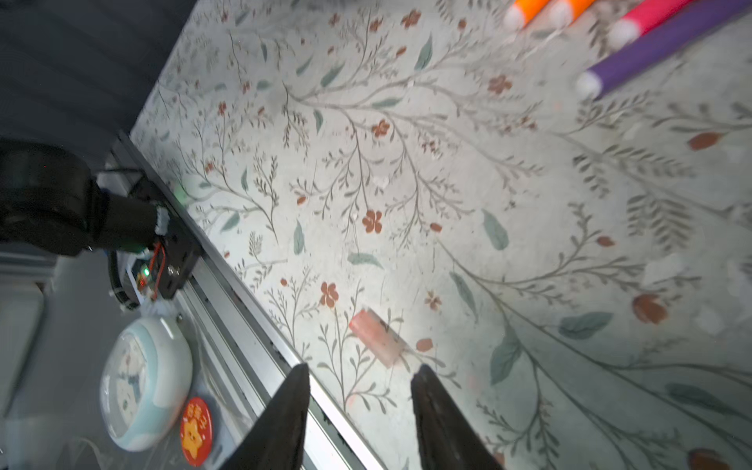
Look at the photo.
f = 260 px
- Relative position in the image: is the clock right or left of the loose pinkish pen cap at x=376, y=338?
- left
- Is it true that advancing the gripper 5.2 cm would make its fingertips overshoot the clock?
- no
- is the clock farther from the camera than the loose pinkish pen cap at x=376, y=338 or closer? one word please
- farther
